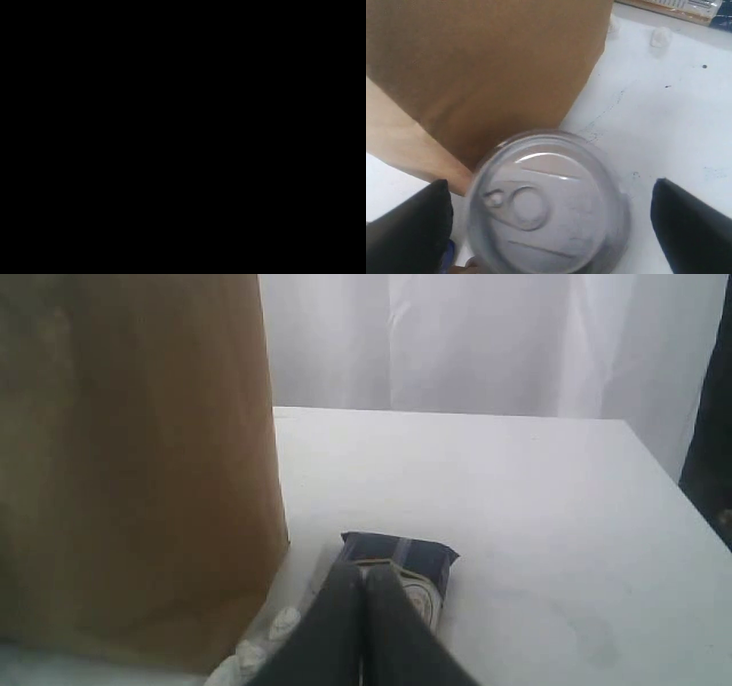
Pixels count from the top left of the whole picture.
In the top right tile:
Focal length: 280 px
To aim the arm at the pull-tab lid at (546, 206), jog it 2 millimetres to the left and 5 millimetres down.
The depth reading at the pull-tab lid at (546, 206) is 123 millimetres.
